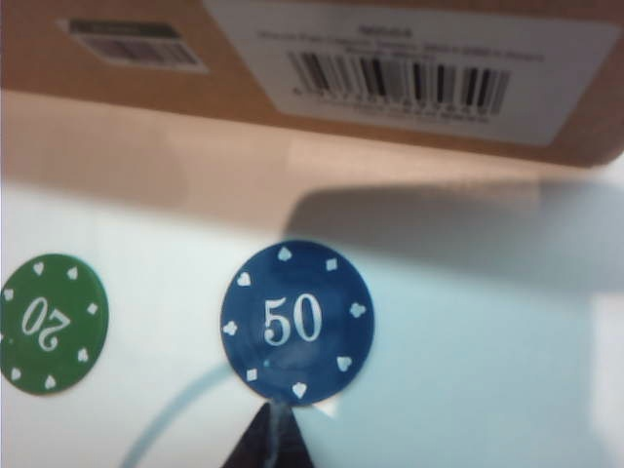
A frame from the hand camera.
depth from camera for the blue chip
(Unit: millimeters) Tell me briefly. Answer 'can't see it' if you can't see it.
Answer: The distance from the camera to the blue chip is 107 millimetres.
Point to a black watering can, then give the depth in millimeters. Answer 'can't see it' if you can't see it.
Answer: can't see it
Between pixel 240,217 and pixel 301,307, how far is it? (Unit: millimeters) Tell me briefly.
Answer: The estimated distance from pixel 240,217 to pixel 301,307 is 29 millimetres.
